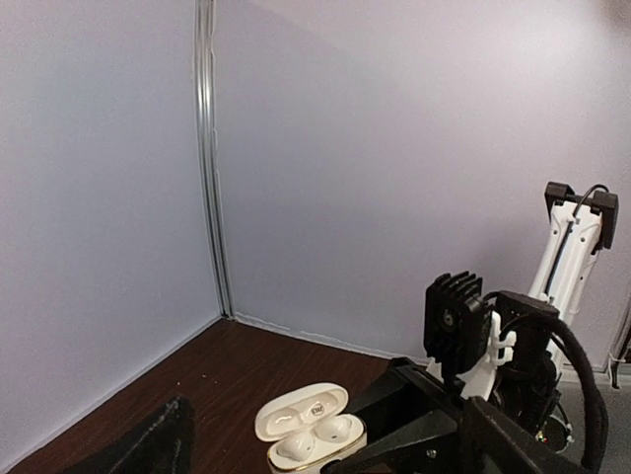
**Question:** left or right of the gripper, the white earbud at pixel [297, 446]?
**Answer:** left

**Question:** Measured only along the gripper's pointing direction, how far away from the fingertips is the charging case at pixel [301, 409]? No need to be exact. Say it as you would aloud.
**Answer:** five centimetres

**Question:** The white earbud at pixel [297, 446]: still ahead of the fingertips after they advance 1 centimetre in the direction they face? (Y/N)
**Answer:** Y

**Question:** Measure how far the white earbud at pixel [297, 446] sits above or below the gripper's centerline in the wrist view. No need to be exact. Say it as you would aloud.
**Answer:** down six centimetres

